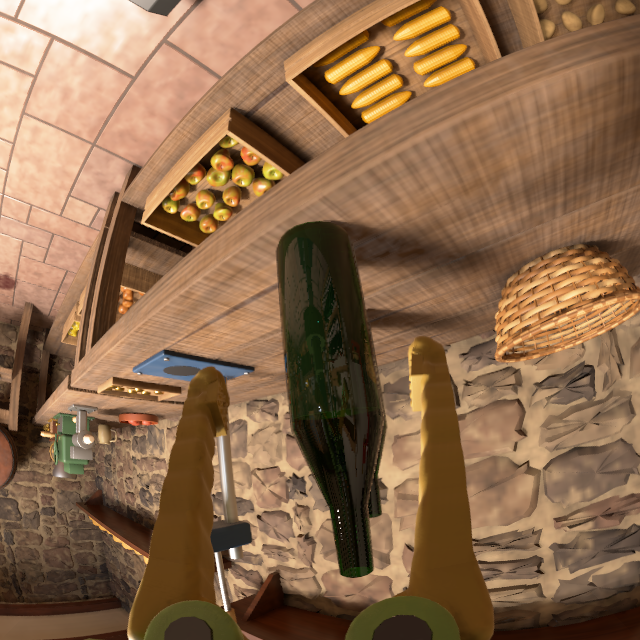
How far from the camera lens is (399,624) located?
0.113ft

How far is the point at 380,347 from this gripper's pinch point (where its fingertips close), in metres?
0.52

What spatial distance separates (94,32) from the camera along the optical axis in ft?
1.69

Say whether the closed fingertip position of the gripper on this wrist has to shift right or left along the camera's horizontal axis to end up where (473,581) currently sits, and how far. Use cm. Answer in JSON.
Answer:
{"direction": "right", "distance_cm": 2.9}

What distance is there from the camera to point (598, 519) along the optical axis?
41.5cm

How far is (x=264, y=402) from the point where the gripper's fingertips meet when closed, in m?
0.96

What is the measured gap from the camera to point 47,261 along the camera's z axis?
1414mm

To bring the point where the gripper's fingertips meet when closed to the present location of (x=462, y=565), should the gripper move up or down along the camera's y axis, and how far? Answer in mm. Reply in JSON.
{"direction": "down", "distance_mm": 17}

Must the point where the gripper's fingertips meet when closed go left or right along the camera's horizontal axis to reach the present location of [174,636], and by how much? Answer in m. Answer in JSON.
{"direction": "left", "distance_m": 0.023}

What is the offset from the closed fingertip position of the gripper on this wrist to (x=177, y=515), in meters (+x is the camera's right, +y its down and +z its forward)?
(-0.035, 0.022, -0.102)

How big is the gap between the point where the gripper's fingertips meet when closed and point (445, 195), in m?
0.20

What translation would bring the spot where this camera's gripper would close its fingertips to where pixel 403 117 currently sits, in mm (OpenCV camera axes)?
(66, -185, 43)

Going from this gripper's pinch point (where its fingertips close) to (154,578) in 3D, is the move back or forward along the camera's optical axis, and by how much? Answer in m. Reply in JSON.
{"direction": "back", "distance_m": 0.124}

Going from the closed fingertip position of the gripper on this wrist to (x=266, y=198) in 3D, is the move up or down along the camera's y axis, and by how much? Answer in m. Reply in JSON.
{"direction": "up", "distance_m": 0.144}

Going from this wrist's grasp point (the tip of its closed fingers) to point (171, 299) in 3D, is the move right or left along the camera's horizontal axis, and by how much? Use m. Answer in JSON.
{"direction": "left", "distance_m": 0.182}

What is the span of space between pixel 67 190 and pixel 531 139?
5.120ft

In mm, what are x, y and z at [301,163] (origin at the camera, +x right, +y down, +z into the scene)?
(-58, -487, 941)

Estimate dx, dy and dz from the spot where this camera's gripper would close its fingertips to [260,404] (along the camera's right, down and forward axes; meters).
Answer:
(-0.202, 0.262, 0.919)

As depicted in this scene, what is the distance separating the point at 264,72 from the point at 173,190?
464mm

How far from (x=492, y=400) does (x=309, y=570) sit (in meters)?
0.74
